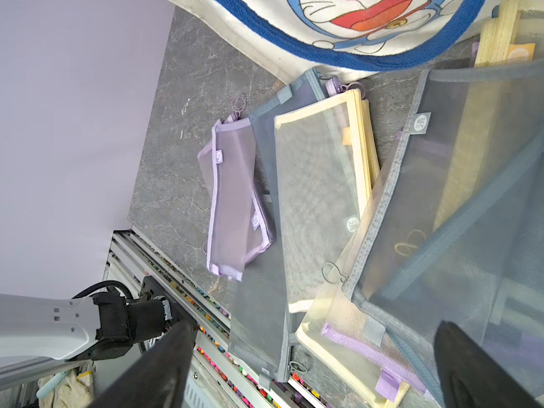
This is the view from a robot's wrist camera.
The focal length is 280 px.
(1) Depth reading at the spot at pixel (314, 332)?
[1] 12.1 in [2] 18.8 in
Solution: 1
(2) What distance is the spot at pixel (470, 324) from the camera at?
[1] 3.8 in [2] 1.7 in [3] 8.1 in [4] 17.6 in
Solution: 3
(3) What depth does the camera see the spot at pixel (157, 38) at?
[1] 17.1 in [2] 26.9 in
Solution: 2
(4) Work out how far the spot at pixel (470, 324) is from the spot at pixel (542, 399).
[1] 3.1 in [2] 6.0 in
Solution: 1
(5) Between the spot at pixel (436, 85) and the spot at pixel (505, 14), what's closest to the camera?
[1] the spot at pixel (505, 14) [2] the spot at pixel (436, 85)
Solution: 1
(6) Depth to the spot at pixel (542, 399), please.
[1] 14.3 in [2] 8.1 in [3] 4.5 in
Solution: 2
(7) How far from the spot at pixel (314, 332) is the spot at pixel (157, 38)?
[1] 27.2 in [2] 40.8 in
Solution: 1
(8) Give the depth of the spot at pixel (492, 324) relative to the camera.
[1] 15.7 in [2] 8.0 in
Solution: 2
